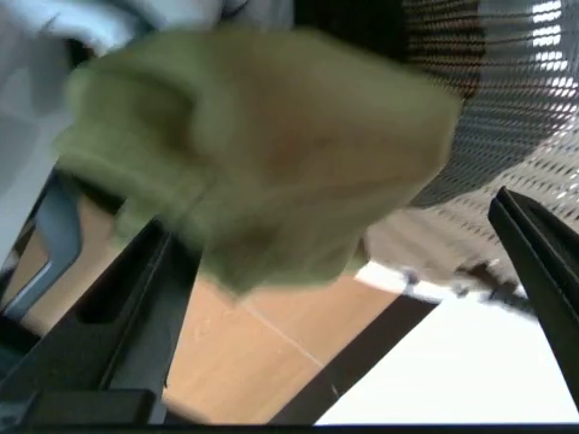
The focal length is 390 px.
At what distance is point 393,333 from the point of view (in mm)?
785

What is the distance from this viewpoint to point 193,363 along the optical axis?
73.2 centimetres

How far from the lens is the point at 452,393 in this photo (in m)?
0.668

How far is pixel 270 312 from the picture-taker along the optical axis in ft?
2.388

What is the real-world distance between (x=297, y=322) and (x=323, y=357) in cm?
11.5

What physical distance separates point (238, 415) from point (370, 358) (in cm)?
29.6

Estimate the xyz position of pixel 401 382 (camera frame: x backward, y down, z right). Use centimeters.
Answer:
(-74.1, 32.2, 21.7)

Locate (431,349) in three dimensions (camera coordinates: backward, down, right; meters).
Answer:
(-0.751, 0.262, 0.281)

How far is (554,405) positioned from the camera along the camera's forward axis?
555mm

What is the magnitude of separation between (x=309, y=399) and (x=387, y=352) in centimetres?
19.3

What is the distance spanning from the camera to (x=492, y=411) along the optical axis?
0.607 metres

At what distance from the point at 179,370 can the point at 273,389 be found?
19.6 centimetres

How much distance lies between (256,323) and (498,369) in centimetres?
43.5

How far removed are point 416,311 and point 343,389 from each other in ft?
0.723

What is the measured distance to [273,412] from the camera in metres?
0.826

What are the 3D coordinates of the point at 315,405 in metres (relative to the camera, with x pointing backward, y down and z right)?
(-0.803, 0.390, 0.055)

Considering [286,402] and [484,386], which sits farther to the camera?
[286,402]

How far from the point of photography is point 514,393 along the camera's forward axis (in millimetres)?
602

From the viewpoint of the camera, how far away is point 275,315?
0.732 m
